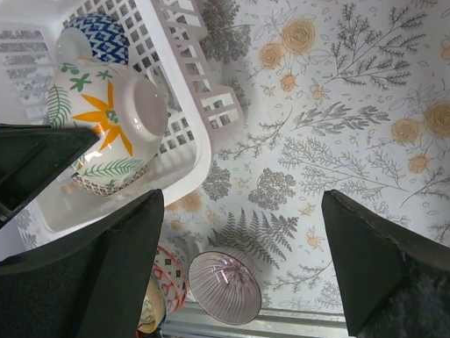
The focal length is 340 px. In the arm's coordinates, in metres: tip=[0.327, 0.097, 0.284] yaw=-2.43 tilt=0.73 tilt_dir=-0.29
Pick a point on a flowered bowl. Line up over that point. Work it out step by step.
Flowered bowl: at (102, 96)
Where the gripper would land: (352, 99)
Gap right in the image ≈ -0.160 m
Gap up in the image ≈ 0.022 m
Image right, in the arm's axes = (cos(yaw), sin(yaw)) = (cos(-2.43), sin(-2.43)) = (-0.757, -0.653)
Image up, in the arm's axes = (-sin(yaw), cos(yaw)) = (0.653, -0.757)
Move = gap right · image right + gap up · image up = -0.160 · (-0.757, -0.653) + 0.022 · (0.653, -0.757) = (0.135, 0.088) m
Goal = tip + move = (0.327, 0.097) + (0.135, 0.088) = (0.462, 0.185) m
Length of the move = √(0.135² + 0.088²) = 0.161 m
Already lined up (within 0.02 m)? 0.161 ≥ 0.02, so no
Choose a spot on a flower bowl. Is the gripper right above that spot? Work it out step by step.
Flower bowl: at (225, 276)
Where the gripper would land: (352, 99)
Gap right in the image ≈ -0.158 m
Gap up in the image ≈ -0.264 m
Image right, in the arm's axes = (cos(yaw), sin(yaw)) = (cos(-2.43), sin(-2.43)) = (-0.757, -0.653)
Image up, in the arm's axes = (-sin(yaw), cos(yaw)) = (0.653, -0.757)
Move = gap right · image right + gap up · image up = -0.158 · (-0.757, -0.653) + (-0.264) · (0.653, -0.757) = (-0.053, 0.303) m
Goal = tip + move = (0.327, 0.097) + (-0.053, 0.303) = (0.274, 0.400) m
Length of the move = √((-0.053)² + 0.303²) = 0.308 m
Lined up (within 0.02 m)? 0.308 ≥ 0.02, so no
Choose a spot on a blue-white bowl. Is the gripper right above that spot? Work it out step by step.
Blue-white bowl: at (105, 34)
Where the gripper would land: (352, 99)
Gap right in the image ≈ -0.331 m
Gap up in the image ≈ 0.079 m
Image right, in the arm's axes = (cos(yaw), sin(yaw)) = (cos(-2.43), sin(-2.43)) = (-0.757, -0.653)
Image up, in the arm's axes = (-sin(yaw), cos(yaw)) = (0.653, -0.757)
Move = gap right · image right + gap up · image up = -0.331 · (-0.757, -0.653) + 0.079 · (0.653, -0.757) = (0.302, 0.156) m
Goal = tip + move = (0.327, 0.097) + (0.302, 0.156) = (0.629, 0.253) m
Length of the move = √(0.302² + 0.156²) = 0.340 m
Lined up (within 0.02 m)? 0.340 ≥ 0.02, so no
